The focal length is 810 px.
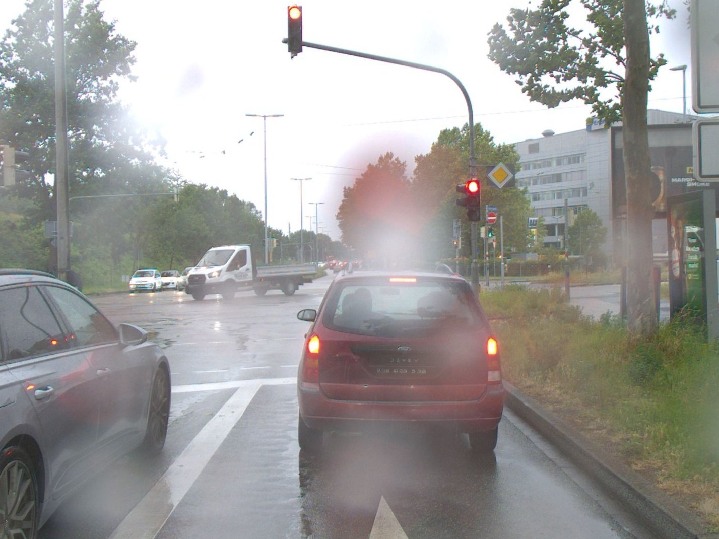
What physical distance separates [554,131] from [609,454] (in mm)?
2694

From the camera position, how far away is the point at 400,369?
6.06 m

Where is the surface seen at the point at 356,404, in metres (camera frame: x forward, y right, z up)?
(6.02, -0.02, -0.95)

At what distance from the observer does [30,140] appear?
189 feet

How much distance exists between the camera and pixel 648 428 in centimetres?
635

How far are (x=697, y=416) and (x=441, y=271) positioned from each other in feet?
8.71

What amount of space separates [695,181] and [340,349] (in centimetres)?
336

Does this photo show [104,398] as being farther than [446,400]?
No

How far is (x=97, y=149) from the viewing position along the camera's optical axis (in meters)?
61.4

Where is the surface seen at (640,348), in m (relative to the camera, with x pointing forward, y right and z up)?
(10.35, 3.58, -0.97)

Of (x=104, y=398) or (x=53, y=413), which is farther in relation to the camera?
(x=53, y=413)

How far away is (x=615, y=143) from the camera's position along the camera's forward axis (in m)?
7.00

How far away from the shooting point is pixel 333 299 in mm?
6160

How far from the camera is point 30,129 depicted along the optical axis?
190 feet

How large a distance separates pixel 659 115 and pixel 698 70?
0.46 meters

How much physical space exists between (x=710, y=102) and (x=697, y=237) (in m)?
1.08

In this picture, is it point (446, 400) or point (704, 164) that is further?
point (704, 164)

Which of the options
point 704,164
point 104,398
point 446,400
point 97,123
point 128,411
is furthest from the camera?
point 97,123

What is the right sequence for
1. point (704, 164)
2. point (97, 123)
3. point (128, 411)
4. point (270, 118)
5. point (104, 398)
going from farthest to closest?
point (97, 123) → point (270, 118) → point (704, 164) → point (128, 411) → point (104, 398)

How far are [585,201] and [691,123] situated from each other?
1.08 m

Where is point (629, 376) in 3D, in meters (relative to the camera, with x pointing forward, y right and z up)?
(8.69, 2.90, -1.10)

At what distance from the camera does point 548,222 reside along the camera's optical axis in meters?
7.27

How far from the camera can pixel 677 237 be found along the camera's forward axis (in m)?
6.99
